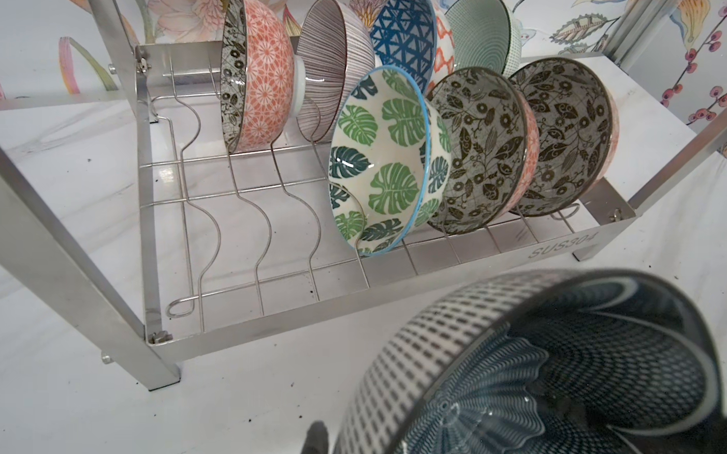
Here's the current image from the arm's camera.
1. Given the green leaf bowl at (388, 158) and the dark blue patterned bowl at (522, 427), return the one farther from the camera. Reply in plain English.
Probably the green leaf bowl.
2. So how far away from us is point (314, 367) in this picture? No need to be exact. Reply in plain English.
About 25 centimeters.
3. What's the camera's distance to the pale celadon bowl at (485, 34)? No need to be exact. Reply in plain English.
The camera is 35 centimeters from the pale celadon bowl at (485, 34).
4. Need the closer of point (515, 73) and point (97, 98) to the camera. Reply in plain English.
Point (515, 73), it seems.
5. Who's farther from the camera here, point (638, 340) or point (333, 225)? Reply in plain English.
Point (333, 225), I'd say.
